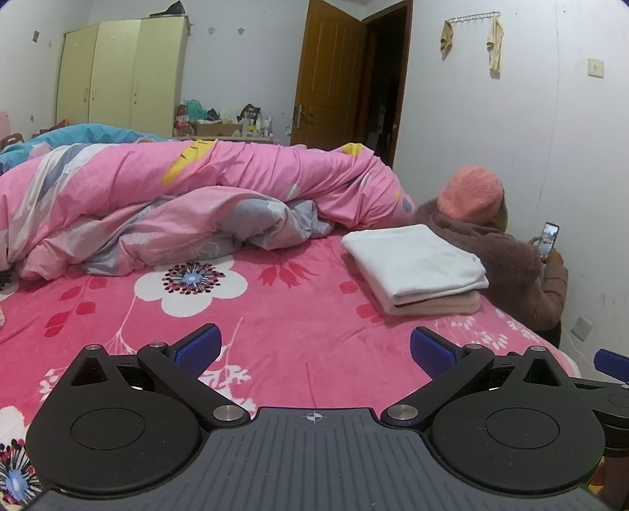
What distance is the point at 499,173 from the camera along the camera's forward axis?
48.32 inches

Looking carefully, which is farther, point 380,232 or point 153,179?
point 380,232

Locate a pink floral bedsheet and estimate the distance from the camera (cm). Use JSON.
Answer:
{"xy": [298, 314], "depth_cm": 52.3}

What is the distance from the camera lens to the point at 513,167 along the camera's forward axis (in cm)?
114.0

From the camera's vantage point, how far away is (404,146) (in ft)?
6.404

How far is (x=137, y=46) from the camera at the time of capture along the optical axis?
1.431 m

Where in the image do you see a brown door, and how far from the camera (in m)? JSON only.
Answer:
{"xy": [330, 74], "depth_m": 2.200}

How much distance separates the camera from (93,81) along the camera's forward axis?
1390 mm

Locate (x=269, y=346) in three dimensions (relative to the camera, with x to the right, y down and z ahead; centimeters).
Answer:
(-7.1, 13.6, 43.2)

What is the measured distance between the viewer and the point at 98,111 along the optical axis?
4.959ft

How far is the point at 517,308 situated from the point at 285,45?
2.666 metres

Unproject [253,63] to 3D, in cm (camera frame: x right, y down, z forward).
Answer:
(-55.0, -172.0, 215.0)

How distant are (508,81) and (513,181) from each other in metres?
0.530

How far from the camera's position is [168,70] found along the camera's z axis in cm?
163.6

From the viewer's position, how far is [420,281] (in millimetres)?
509

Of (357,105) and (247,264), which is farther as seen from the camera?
(357,105)

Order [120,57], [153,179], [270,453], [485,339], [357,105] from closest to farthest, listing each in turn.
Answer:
[270,453] → [485,339] → [153,179] → [120,57] → [357,105]

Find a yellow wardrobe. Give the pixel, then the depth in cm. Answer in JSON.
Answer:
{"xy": [122, 74], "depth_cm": 147.9}

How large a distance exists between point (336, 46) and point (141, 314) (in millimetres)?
2602

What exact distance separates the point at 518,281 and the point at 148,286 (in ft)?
2.808

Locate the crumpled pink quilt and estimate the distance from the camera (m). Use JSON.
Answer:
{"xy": [177, 204], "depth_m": 0.575}
